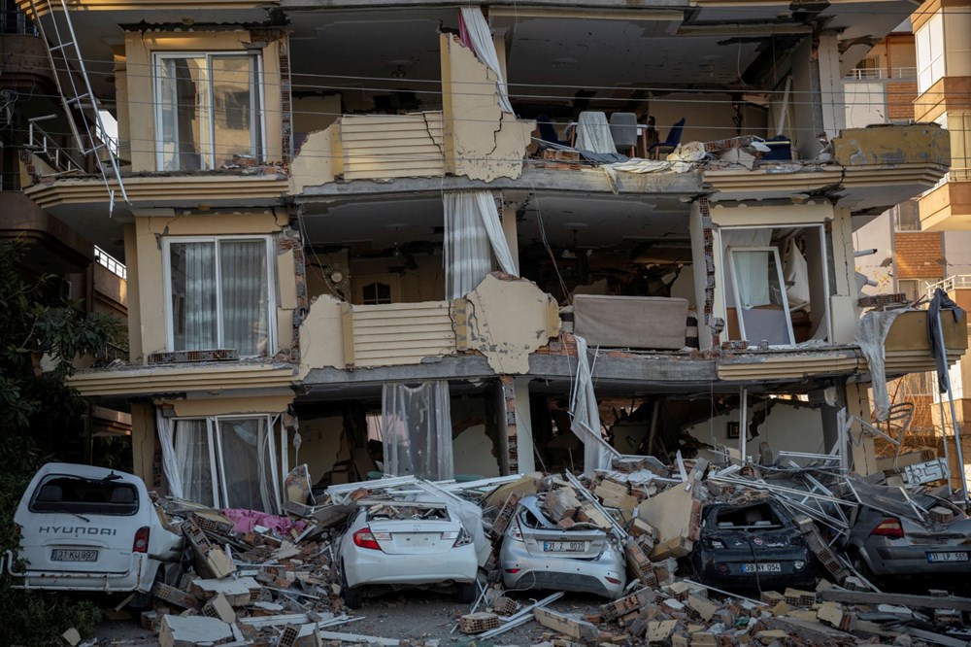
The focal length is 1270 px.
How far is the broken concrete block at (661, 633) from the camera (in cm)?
1457.0
